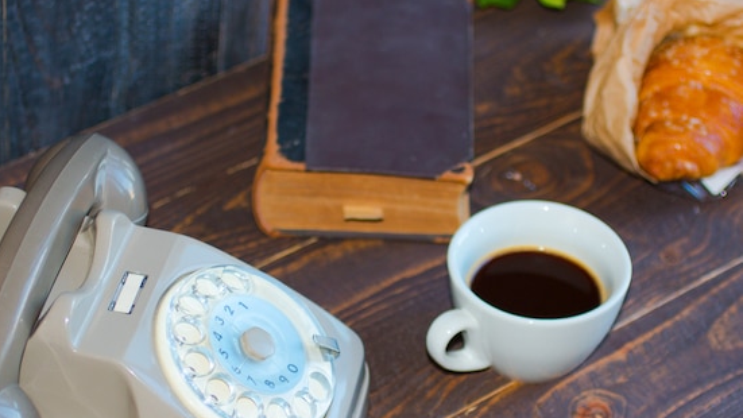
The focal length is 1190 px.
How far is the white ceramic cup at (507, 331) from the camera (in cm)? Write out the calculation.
Edges: (448, 278), (632, 278)
Actual span ≈ 12.8 cm
Span in pixels = 632 - 448 = 184 px
Distance = focal length × actual span / span in pixels = 1190 × 12.8 / 184 = 82.8 cm
